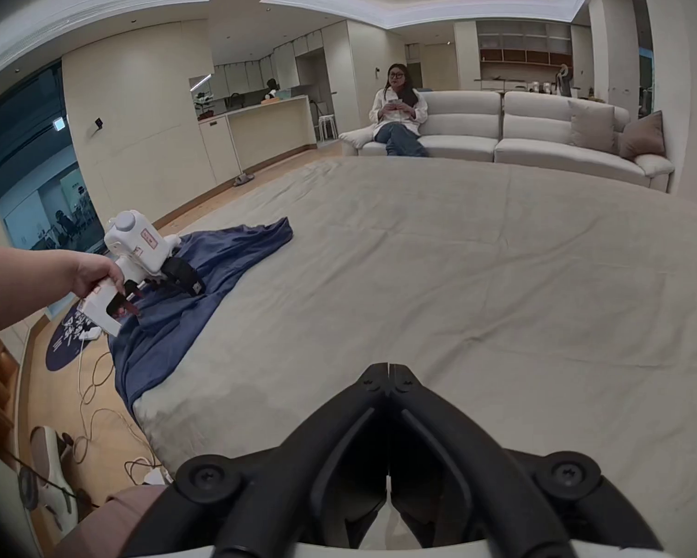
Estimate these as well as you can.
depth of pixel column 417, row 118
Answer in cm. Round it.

Its depth is about 202 cm.

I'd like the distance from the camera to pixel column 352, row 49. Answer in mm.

It's roughly 3545 mm from the lens.

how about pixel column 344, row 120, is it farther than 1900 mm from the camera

yes

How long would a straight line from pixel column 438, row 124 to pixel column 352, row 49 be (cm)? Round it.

Close to 322 cm.

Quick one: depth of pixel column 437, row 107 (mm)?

1979 mm.

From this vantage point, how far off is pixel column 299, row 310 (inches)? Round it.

Close to 15 in.

